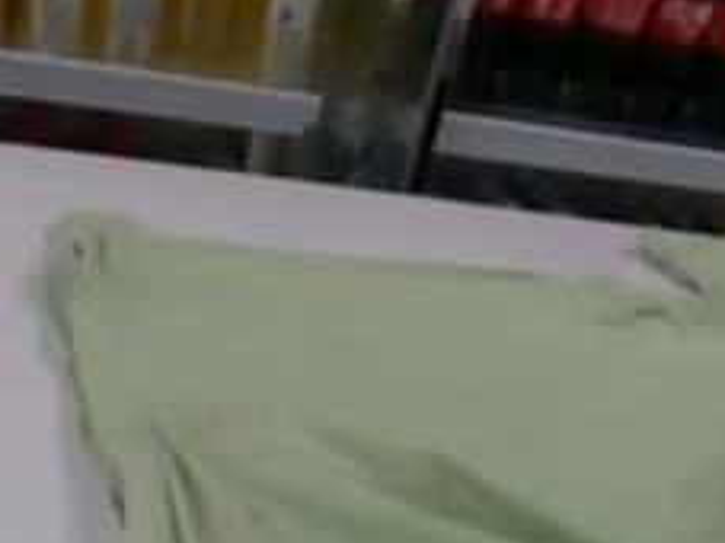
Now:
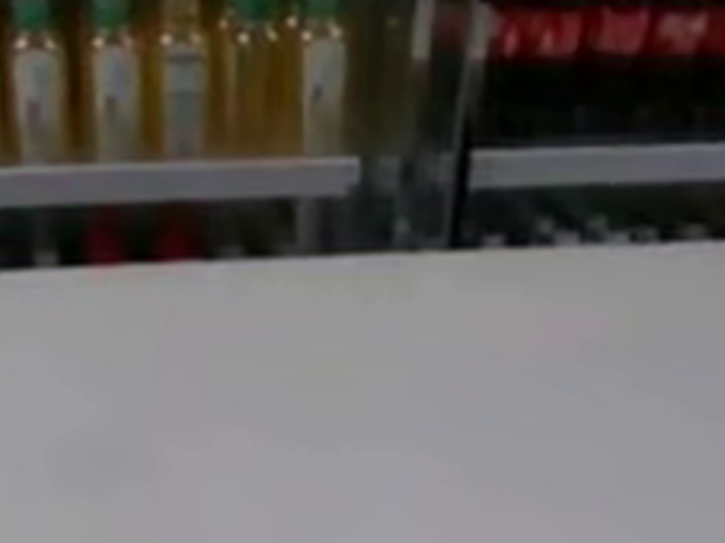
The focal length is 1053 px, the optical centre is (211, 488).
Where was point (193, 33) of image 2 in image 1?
out of view
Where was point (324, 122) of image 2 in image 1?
[289, 50]
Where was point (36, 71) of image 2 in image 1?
out of view
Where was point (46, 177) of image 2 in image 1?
out of view
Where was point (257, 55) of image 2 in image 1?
out of view
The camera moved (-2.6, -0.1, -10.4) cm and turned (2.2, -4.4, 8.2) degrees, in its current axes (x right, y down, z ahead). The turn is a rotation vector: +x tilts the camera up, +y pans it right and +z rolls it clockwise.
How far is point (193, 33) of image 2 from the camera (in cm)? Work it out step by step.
Match in image 1: out of view, so can't triangulate
Depth ≈ 100.1 cm
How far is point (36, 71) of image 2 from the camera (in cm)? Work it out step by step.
Match in image 1: out of view, so can't triangulate
Depth ≈ 98.0 cm
